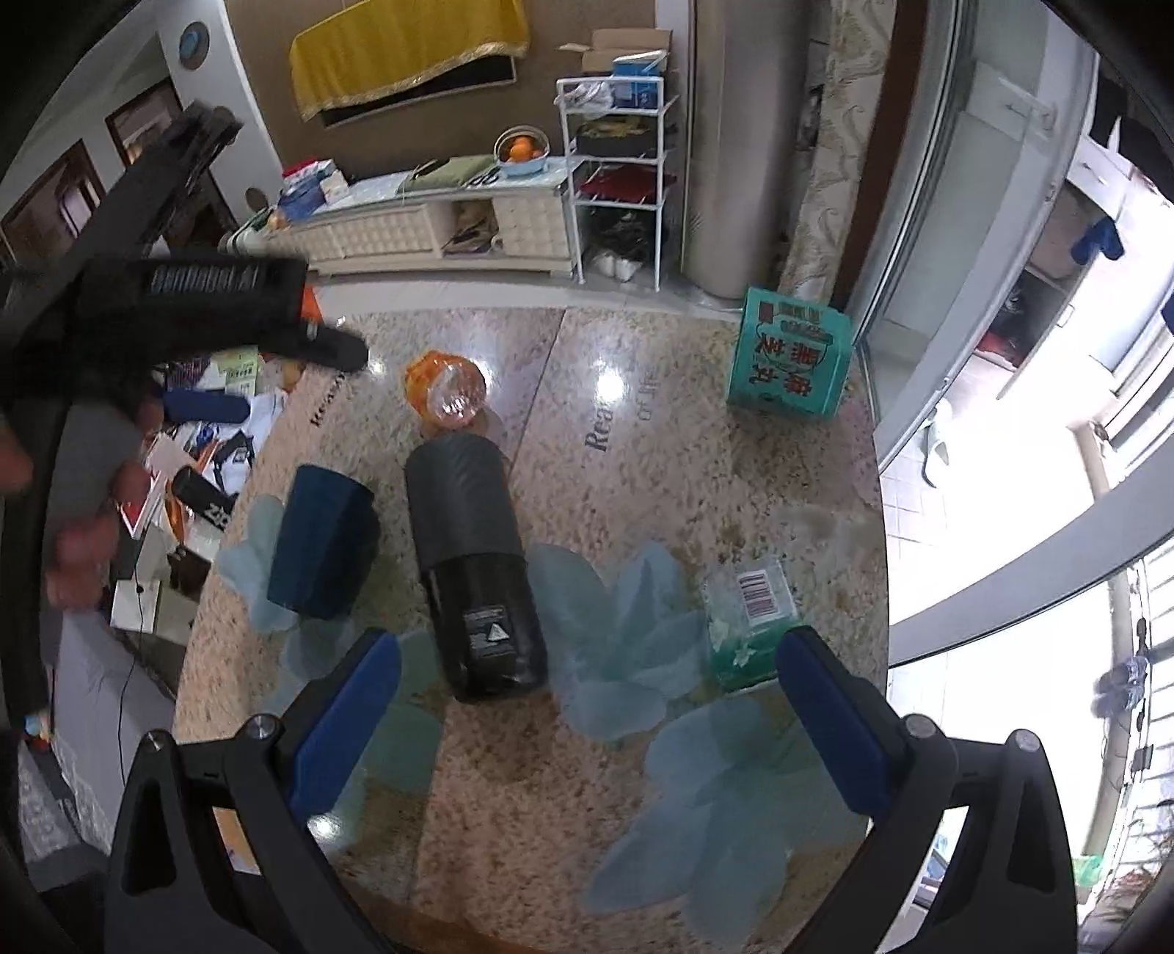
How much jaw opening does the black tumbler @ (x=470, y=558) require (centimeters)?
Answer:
~6.8 centimeters
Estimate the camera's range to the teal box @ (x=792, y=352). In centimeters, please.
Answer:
~30.5 centimeters
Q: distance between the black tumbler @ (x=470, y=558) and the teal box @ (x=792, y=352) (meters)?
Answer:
~0.272 meters
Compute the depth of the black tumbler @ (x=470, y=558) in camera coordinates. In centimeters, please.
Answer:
~26.7 centimeters
